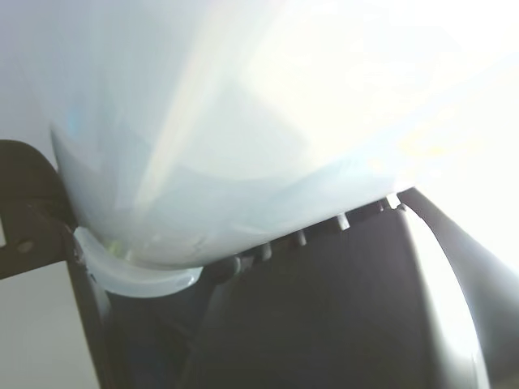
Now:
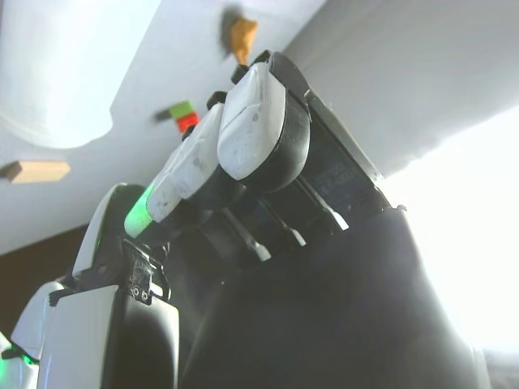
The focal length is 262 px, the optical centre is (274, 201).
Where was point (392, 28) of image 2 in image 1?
out of view
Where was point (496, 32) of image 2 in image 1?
out of view
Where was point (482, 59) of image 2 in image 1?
out of view
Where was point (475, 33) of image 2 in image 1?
out of view
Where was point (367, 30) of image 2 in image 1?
out of view
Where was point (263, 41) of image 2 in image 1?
out of view
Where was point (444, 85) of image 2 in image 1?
out of view
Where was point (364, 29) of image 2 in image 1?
out of view
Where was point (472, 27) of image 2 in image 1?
out of view
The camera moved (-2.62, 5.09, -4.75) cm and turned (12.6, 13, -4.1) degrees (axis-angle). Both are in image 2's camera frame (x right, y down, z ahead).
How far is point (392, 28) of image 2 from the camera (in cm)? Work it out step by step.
Same point in image 1: out of view, so can't triangulate
Depth by eye: about 40.9 cm
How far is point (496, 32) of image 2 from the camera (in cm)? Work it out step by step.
Same point in image 1: out of view, so can't triangulate
Depth by eye: about 34.3 cm
